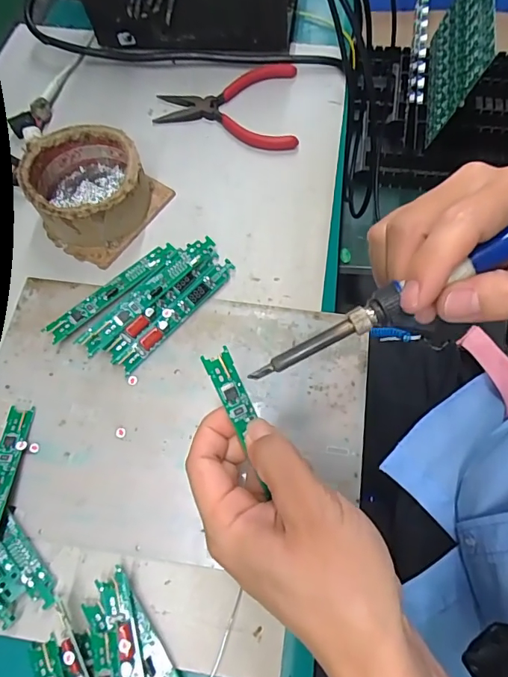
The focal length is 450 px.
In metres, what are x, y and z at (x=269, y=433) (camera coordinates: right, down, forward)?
(0.008, 0.048, 0.232)

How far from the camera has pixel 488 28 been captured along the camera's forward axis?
1.787 feet

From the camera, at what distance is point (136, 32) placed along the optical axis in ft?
1.32

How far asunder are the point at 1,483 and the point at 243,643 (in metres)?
0.17

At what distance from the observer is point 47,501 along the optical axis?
27.9cm

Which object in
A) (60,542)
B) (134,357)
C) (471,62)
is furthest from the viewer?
(471,62)

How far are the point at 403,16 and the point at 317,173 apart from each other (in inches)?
39.39

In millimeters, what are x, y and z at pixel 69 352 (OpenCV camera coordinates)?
(-129, 10, 316)

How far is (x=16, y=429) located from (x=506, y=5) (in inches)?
53.27

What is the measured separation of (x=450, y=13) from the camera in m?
0.65

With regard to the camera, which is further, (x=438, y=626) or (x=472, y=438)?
(x=472, y=438)

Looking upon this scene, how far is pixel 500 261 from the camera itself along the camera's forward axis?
0.692ft

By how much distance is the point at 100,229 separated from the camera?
0.33 m

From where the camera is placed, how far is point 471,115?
2.183ft

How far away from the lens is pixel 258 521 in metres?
0.21

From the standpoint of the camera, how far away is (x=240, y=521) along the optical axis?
208 mm

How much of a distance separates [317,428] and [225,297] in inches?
4.47

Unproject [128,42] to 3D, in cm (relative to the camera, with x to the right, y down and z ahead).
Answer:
(-11.4, -27.0, 41.2)

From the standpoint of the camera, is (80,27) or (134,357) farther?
(80,27)

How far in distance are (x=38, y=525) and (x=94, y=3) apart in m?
0.42

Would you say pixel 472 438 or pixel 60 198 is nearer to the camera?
pixel 60 198

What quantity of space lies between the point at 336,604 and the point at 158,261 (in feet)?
0.81

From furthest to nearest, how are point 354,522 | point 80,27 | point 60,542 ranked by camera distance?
point 80,27 > point 60,542 > point 354,522
